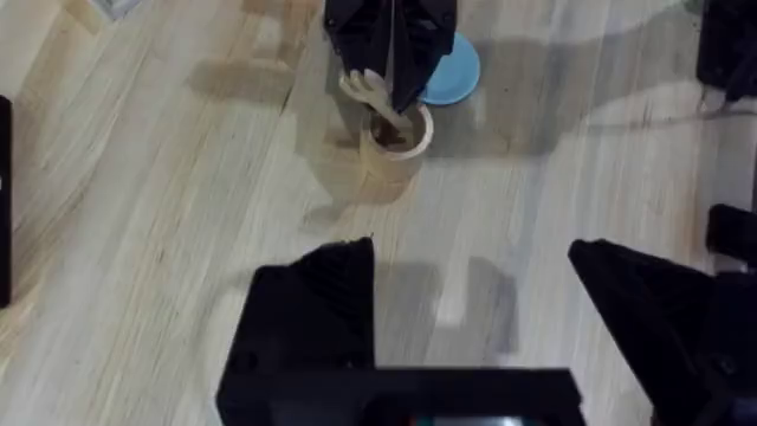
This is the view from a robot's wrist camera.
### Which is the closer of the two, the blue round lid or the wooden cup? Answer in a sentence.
Of the blue round lid and the wooden cup, the lower depth value goes to the wooden cup.

